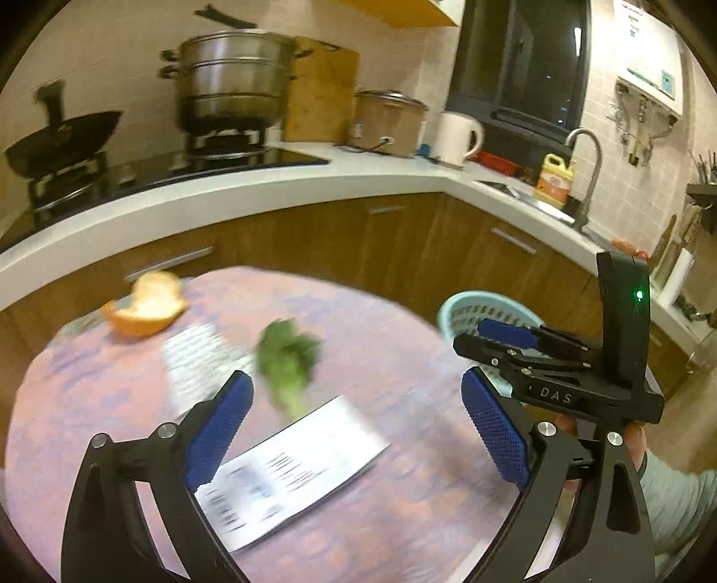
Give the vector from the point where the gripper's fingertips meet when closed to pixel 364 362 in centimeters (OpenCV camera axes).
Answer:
(0.7, 3.1, 14.9)

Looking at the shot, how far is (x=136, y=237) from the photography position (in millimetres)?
267

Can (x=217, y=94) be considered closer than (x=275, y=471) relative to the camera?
No

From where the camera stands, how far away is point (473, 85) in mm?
1018

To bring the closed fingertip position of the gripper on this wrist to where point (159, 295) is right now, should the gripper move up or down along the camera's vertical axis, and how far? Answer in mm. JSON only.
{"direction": "up", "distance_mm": 38}

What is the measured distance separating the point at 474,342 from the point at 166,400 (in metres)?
0.263

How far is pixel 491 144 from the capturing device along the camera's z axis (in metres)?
1.097

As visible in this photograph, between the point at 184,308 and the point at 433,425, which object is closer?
the point at 433,425

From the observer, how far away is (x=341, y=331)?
307 mm

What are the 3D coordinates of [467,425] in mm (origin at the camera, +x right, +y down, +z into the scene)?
(108, 126, 236)

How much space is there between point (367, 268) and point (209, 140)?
0.534m

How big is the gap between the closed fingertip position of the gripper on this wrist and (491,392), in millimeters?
64

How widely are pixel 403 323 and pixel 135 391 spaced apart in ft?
1.024

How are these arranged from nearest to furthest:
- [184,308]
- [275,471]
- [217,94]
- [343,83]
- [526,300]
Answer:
[275,471], [184,308], [217,94], [526,300], [343,83]

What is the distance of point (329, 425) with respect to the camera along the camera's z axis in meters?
0.177

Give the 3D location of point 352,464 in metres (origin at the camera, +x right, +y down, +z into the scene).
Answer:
(-0.004, 0.111, 0.159)

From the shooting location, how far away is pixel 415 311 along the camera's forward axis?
1.026 metres

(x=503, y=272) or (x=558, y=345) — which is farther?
(x=503, y=272)

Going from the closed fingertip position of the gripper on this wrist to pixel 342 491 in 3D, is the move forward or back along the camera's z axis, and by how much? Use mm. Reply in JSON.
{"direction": "forward", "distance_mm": 41}

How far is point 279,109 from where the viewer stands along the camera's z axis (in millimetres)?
532

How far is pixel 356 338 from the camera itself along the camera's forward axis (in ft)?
0.994

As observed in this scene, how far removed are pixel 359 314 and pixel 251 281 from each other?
0.479 feet

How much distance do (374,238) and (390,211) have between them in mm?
82

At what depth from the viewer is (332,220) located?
0.546 m

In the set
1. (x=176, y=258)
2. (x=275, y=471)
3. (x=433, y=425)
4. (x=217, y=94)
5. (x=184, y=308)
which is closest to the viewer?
(x=275, y=471)

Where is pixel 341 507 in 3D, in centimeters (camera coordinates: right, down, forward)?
(-1.3, 15.5, 16.1)

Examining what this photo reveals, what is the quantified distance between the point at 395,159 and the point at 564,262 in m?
0.604
